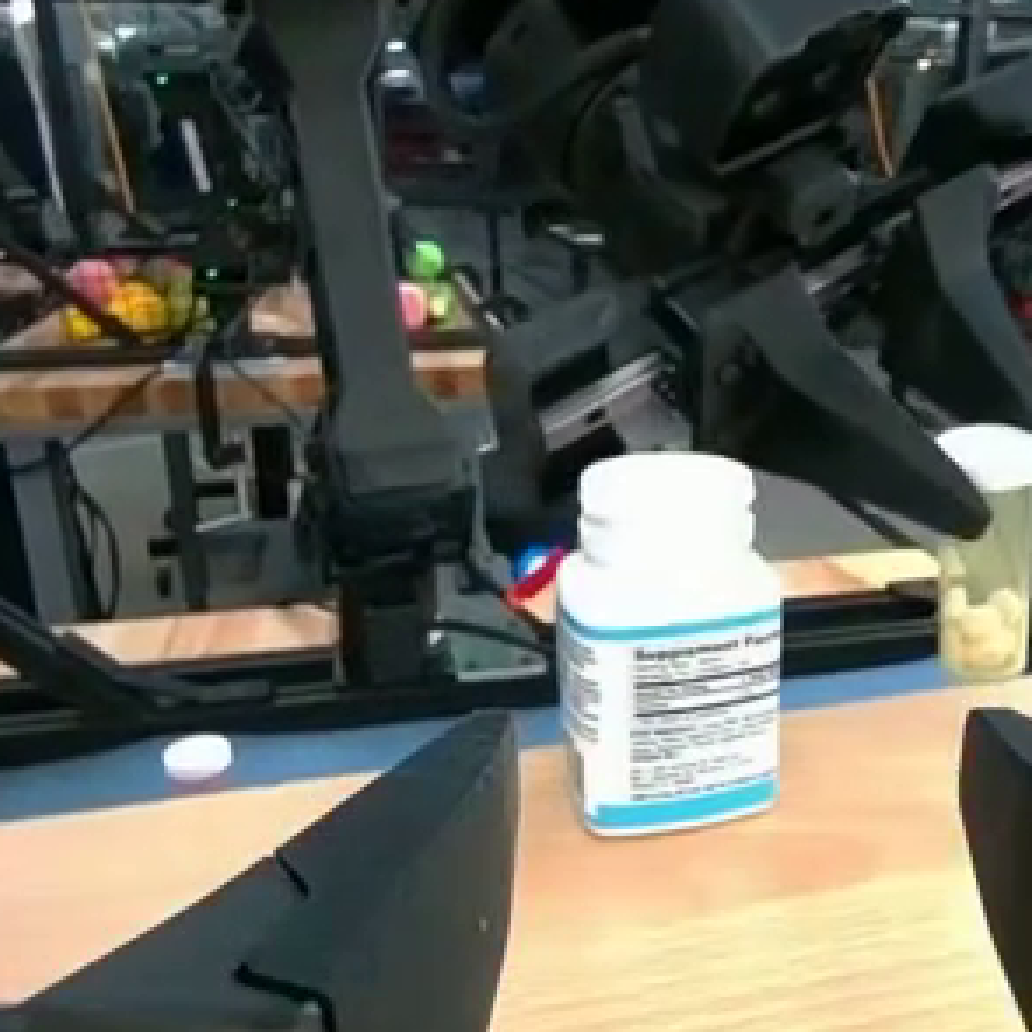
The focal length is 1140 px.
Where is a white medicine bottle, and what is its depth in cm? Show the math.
Position in the image: (673, 603)
Edge pixels: (669, 453), (669, 830)
Span in pixels = 830 − 453 = 377 px
Physical span ≈ 8.8 cm
Depth = focal length × physical span ÷ span in pixels = 1140 × 8.8 ÷ 377 = 26.6 cm
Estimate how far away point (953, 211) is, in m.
0.29
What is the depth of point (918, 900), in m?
0.25
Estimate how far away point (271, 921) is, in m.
0.07
